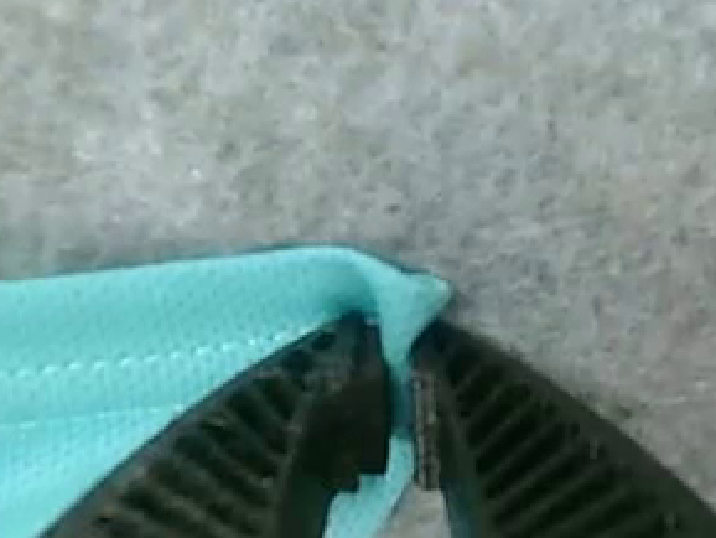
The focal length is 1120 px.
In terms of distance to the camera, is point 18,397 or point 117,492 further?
point 18,397

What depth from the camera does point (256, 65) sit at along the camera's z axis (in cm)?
10.8

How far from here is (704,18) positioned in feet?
0.332

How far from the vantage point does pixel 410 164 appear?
111 mm

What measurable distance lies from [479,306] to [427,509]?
2.6 cm

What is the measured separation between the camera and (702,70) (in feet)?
0.340

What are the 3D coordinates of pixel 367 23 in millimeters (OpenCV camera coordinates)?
(1, -23, 105)

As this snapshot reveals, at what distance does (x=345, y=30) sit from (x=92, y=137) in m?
0.028

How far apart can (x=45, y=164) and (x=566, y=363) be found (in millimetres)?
57

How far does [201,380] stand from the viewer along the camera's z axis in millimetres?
122

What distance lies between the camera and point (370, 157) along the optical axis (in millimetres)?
111

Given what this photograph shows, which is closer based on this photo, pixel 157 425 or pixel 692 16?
pixel 692 16

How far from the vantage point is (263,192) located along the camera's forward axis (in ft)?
0.375

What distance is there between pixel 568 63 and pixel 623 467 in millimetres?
38

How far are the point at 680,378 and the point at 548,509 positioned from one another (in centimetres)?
2.9

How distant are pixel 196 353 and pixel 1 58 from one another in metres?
0.035

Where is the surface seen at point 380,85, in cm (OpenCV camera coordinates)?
(0.2, -1.8, 10.8)

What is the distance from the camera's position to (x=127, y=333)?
12.0 cm

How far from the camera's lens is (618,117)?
107 mm

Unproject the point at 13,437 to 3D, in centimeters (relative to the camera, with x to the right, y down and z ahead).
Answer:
(-3.7, 1.8, 12.7)

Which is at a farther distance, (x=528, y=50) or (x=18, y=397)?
(x=18, y=397)
